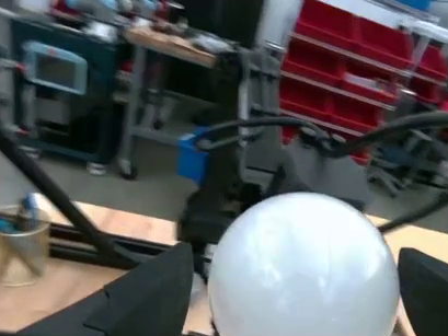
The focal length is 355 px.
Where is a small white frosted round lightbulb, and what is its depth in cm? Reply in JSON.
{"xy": [305, 286], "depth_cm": 9.6}
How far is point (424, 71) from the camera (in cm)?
357.1
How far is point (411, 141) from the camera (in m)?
3.64
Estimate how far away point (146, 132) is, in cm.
245.6
